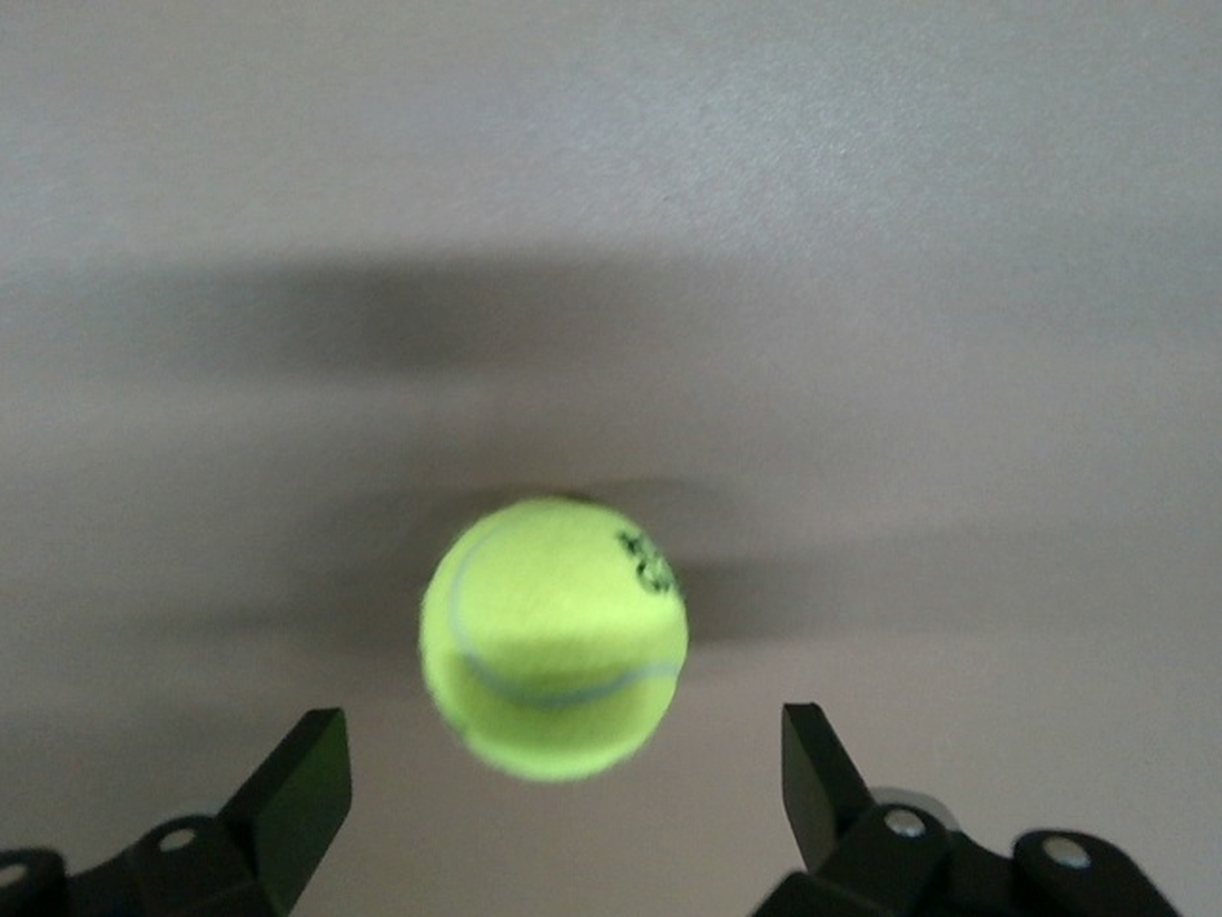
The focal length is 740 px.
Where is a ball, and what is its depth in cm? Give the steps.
Location: (554, 619)
Edges: (553, 497), (553, 780)
Apparent size = 780 − 497 = 283 px
True size ≈ 7.1 cm
Distance = focal length × true size / apparent size = 740 × 7.1 / 283 = 18.6 cm
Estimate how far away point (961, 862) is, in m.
0.100
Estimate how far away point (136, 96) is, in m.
0.183
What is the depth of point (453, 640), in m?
0.177
